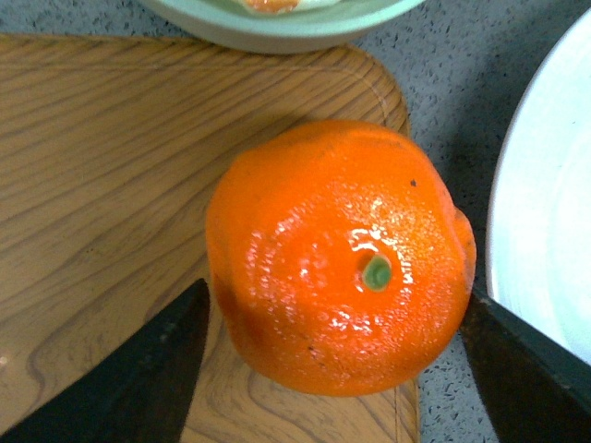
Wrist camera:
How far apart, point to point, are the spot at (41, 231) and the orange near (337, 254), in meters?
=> 0.101 m
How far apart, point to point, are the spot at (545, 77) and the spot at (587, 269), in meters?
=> 0.084 m
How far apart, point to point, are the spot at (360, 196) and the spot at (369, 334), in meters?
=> 0.030 m
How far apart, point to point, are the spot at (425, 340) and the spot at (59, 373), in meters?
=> 0.117 m
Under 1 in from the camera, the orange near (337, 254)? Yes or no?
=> No
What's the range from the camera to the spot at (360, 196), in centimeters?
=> 7.9 cm
